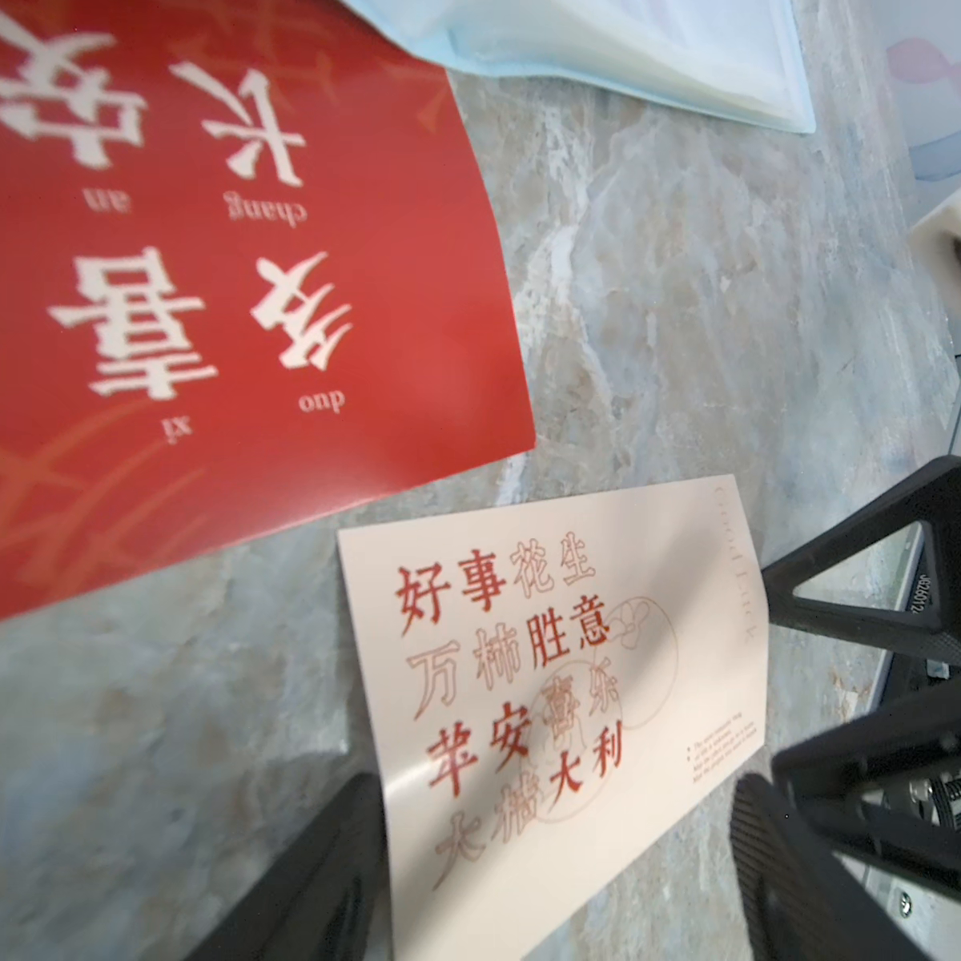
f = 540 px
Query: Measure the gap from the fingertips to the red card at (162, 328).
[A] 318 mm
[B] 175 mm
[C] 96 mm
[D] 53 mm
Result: [C] 96 mm
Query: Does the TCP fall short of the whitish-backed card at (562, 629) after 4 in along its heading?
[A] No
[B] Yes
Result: [A] No
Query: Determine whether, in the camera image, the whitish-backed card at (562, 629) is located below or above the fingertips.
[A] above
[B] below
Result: [A] above
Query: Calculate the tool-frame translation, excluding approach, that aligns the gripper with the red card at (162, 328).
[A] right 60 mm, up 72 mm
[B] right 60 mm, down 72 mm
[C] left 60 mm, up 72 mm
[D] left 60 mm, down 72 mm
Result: [C] left 60 mm, up 72 mm
